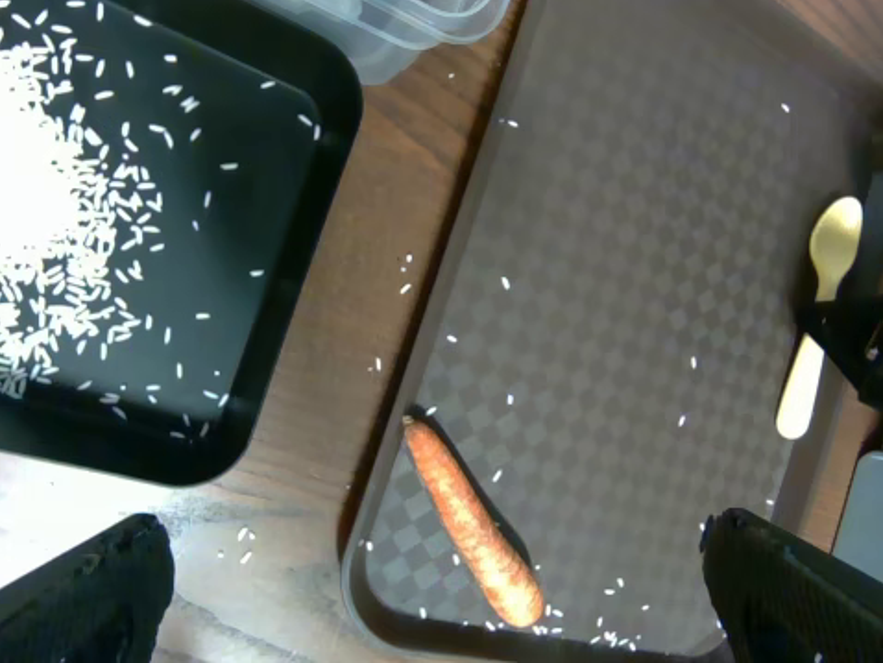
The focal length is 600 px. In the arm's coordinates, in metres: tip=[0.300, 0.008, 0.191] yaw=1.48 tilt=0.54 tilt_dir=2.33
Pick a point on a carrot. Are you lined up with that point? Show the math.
Carrot: pixel (495, 564)
Where the gripper would land: (272, 378)
Offset right in the picture ≈ 0.106 m
Offset up in the picture ≈ -0.094 m
Picture right, in the arm's axes = (cos(yaw), sin(yaw)) = (cos(1.48), sin(1.48)) = (0.091, 0.996)
Picture up, in the arm's axes = (-sin(yaw), cos(yaw)) = (-0.996, 0.091)
Move = offset right × picture right + offset up × picture up = 0.106 × (0.091, 0.996) + (-0.094) × (-0.996, 0.091) = (0.103, 0.097) m
New position = tip + move = (0.300, 0.008) + (0.103, 0.097) = (0.403, 0.105) m
Length of the move = √(0.103² + 0.097²) = 0.141 m
Lined up (within 0.02 m)? 0.141 ≥ 0.02, so no
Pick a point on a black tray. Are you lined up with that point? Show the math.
Black tray: pixel (689, 124)
Where the gripper would land: (272, 378)
Offset right in the picture ≈ 0.237 m
Offset up in the picture ≈ 0.142 m
Picture right, in the arm's axes = (cos(yaw), sin(yaw)) = (cos(1.48), sin(1.48)) = (0.091, 0.996)
Picture up, in the arm's axes = (-sin(yaw), cos(yaw)) = (-0.996, 0.091)
Move = offset right × picture right + offset up × picture up = 0.237 × (0.091, 0.996) + 0.142 × (-0.996, 0.091) = (-0.120, 0.249) m
New position = tip + move = (0.300, 0.008) + (-0.120, 0.249) = (0.180, 0.257) m
Length of the move = √((-0.120)² + 0.249²) = 0.276 m
Lined up (within 0.02 m)? 0.276 ≥ 0.02, so no
